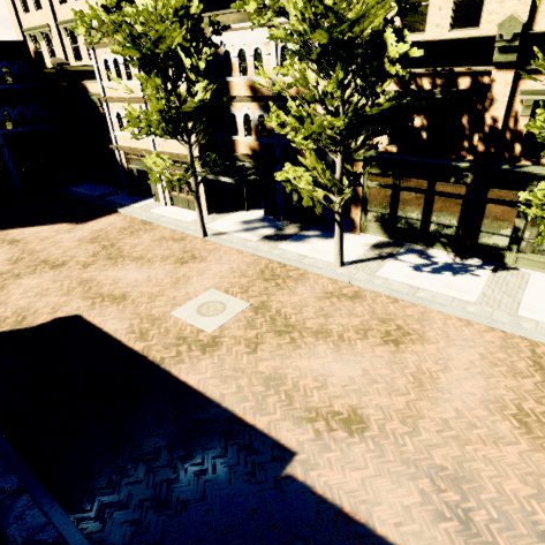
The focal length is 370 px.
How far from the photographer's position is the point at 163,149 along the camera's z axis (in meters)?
21.8

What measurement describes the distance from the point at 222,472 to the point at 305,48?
1167 cm

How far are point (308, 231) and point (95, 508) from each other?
47.9ft

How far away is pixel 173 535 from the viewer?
6.81 m

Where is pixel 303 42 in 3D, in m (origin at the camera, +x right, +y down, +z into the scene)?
(0.91, -6.64, 10.79)

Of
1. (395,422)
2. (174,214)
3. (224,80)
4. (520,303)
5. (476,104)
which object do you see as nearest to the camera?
(395,422)

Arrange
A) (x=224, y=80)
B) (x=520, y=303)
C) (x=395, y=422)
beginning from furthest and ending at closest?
(x=224, y=80) > (x=520, y=303) > (x=395, y=422)

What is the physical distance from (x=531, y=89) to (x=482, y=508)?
12585mm

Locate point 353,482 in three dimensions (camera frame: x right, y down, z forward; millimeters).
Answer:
(1673, 4339, 7484)

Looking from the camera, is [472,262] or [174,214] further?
[174,214]

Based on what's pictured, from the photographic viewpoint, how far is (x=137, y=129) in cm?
2255

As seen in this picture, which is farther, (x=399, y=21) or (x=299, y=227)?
(x=299, y=227)

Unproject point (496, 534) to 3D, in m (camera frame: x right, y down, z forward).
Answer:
(4.06, 4.75, 6.49)

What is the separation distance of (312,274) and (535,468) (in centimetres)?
952

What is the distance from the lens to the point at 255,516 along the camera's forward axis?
276 inches

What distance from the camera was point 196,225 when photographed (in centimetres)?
2054

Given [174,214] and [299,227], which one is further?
[174,214]

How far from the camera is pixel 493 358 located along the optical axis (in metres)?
10.4

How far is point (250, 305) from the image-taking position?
13.5m

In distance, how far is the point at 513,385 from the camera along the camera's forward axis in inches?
374

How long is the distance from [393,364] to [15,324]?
42.2 ft

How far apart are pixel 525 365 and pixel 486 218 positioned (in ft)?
22.2

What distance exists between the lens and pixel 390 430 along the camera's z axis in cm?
852
